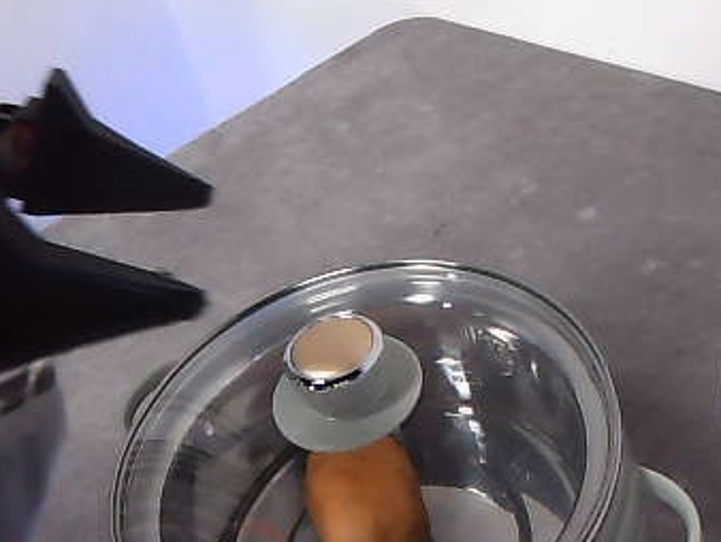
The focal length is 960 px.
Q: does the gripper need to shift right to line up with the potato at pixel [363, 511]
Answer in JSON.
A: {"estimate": false}
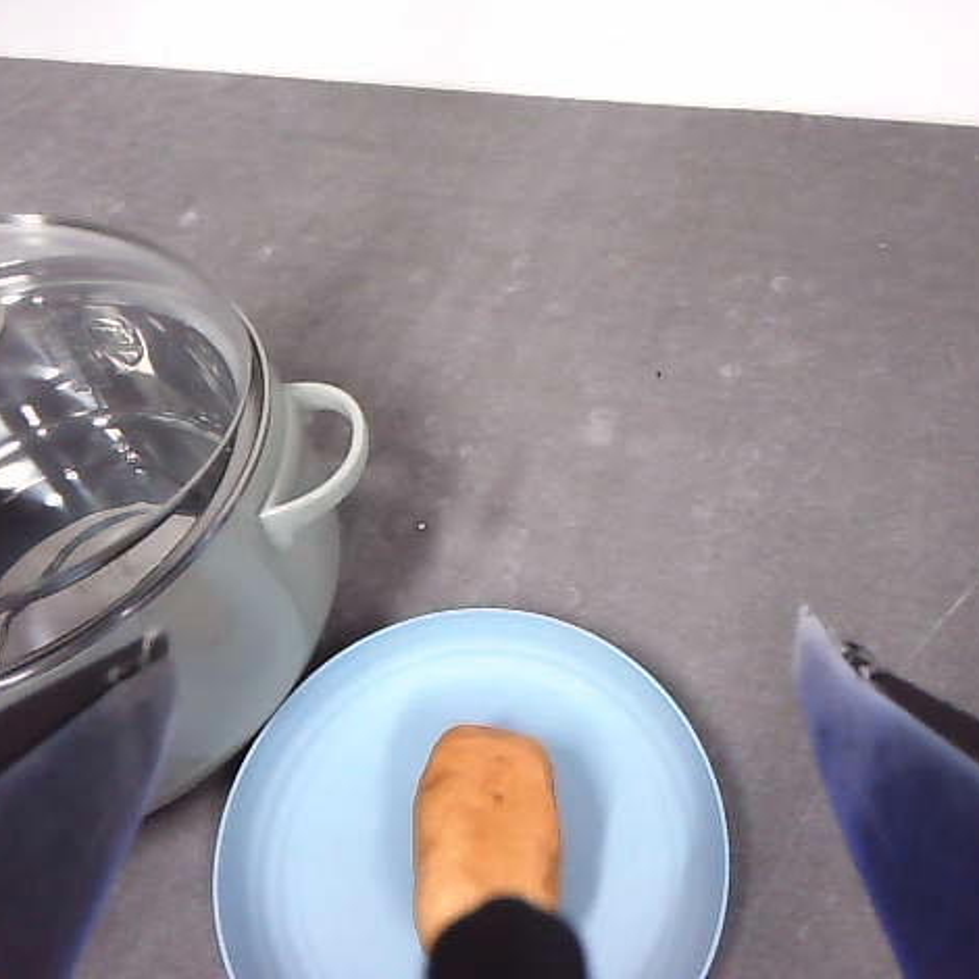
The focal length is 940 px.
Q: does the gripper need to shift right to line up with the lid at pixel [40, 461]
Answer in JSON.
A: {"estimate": false}
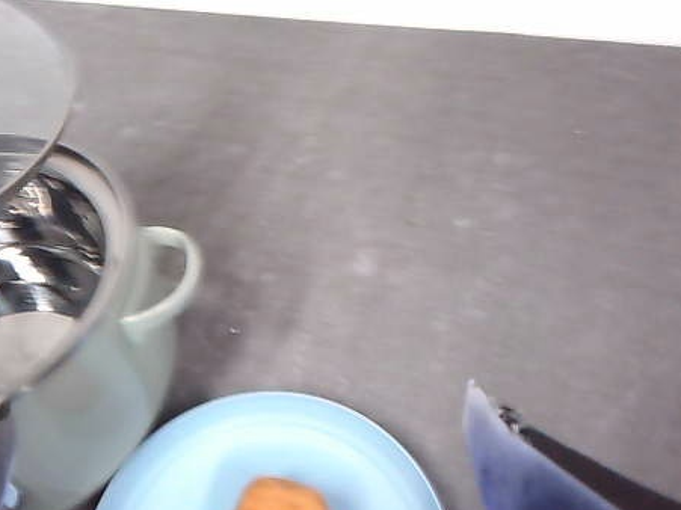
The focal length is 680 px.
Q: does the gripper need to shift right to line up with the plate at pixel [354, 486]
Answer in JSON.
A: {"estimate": true}
